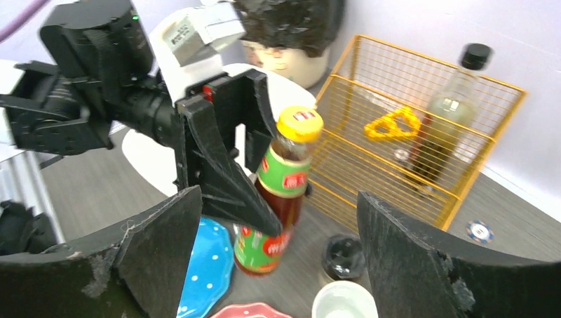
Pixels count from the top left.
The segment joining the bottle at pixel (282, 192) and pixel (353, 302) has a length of 0.241 metres.
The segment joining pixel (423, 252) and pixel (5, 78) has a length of 0.344 metres.
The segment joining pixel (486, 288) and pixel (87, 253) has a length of 0.084 metres.
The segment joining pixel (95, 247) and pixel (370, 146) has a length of 0.632 metres.
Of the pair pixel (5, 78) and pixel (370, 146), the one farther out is pixel (370, 146).
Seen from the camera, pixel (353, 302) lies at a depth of 0.392 metres.
